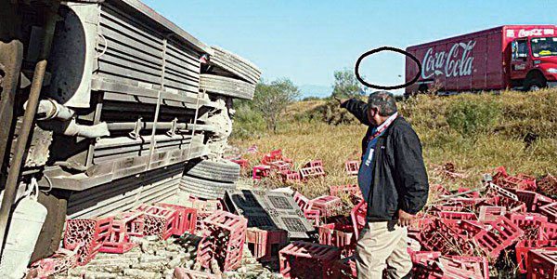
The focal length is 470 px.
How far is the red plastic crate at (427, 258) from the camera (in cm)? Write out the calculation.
Endpoints: (410, 254), (441, 255)
Physical size ≈ 30.6 cm
Size in the image = √((441 − 410)² + (255 − 254)²) = 31 px
Depth = focal length × physical size ÷ size in the image = 470 × 30.6 ÷ 31 = 463.9 cm
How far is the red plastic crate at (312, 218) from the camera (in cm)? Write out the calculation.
Endpoints: (313, 209), (313, 226)
Physical size ≈ 26.7 cm
Size in the image = 226 − 209 = 17 px
Depth = focal length × physical size ÷ size in the image = 470 × 26.7 ÷ 17 = 738.2 cm
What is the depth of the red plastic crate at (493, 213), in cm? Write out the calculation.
Endpoints: (478, 212), (506, 212)
Physical size ≈ 37.6 cm
Size in the image = 506 − 478 = 28 px
Depth = focal length × physical size ÷ size in the image = 470 × 37.6 ÷ 28 = 631.1 cm
